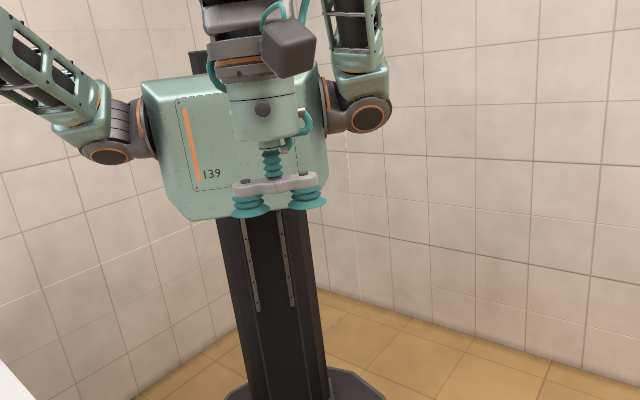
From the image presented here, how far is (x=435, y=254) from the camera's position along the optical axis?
1844mm

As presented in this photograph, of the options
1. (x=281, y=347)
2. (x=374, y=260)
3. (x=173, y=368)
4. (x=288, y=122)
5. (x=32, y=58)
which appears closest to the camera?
(x=288, y=122)

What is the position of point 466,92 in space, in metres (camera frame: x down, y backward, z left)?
(-0.393, -1.546, -0.536)

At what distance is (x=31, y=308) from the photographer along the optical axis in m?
1.41

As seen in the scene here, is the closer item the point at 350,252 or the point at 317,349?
the point at 317,349

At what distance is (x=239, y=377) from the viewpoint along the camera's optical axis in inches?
69.72

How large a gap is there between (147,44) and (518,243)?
5.247ft

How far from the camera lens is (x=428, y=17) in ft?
5.08

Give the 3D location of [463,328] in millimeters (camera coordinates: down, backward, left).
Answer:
(569, -1872, -636)

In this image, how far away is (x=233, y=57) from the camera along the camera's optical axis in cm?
28.7

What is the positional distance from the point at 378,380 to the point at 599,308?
84.2cm

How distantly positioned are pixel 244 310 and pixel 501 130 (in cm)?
108.1

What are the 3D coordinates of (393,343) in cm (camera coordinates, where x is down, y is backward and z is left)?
(63.4, -186.7, -32.5)

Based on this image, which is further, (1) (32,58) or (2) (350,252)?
(2) (350,252)

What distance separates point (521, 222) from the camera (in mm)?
1567

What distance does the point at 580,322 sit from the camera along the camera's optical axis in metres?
1.55

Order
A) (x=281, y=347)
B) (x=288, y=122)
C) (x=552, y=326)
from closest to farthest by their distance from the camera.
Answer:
(x=288, y=122) < (x=281, y=347) < (x=552, y=326)

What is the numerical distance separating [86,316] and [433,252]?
1.40 m

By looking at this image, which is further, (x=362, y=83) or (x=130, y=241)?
(x=130, y=241)

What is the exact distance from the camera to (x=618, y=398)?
1457 mm

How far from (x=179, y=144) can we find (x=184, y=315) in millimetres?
1312

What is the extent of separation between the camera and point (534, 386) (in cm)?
154.8

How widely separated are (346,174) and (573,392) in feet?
4.04
